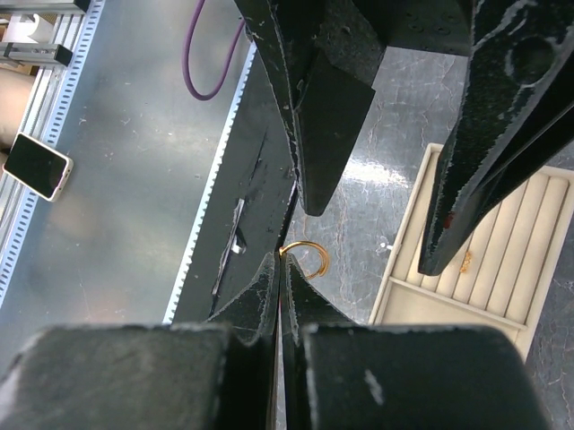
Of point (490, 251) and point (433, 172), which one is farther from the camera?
point (433, 172)

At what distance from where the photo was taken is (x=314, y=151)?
0.140 meters

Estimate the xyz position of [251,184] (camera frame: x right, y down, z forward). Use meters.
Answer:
(-0.044, -0.041, 0.455)

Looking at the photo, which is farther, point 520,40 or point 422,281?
point 422,281

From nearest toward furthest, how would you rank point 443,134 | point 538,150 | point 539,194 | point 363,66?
point 538,150 < point 363,66 < point 539,194 < point 443,134

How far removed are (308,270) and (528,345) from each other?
21.9 centimetres

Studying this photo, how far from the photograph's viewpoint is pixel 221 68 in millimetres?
509

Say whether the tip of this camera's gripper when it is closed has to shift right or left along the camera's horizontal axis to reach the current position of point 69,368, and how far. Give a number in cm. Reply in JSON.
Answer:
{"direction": "left", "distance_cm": 1.8}

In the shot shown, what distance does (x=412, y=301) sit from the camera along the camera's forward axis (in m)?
0.359

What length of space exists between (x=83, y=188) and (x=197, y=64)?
0.276 meters

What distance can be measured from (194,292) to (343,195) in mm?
230

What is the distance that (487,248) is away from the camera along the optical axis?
33.3 centimetres

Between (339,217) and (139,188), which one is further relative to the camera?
(139,188)

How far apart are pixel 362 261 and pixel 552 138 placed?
0.955ft

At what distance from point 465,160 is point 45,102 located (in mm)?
779

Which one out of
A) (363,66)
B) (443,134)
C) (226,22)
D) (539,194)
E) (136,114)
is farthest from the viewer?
(136,114)

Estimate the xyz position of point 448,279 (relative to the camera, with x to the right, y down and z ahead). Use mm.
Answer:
(159, 62, 340)

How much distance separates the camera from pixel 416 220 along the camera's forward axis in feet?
1.182

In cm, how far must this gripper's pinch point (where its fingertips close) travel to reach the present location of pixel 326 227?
26.7

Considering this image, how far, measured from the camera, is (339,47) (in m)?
0.126

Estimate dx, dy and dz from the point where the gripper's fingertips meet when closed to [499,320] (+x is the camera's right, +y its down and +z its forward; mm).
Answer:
(197, 75, 168)

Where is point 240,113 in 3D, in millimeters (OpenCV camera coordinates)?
(-61, -140, 479)

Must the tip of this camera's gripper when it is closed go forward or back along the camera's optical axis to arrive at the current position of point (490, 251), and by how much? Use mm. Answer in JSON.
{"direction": "forward", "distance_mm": 183}

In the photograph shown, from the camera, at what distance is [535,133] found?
0.307 ft

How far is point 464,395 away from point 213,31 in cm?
58.9

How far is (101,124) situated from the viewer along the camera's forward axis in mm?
584

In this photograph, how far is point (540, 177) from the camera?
32.4 centimetres
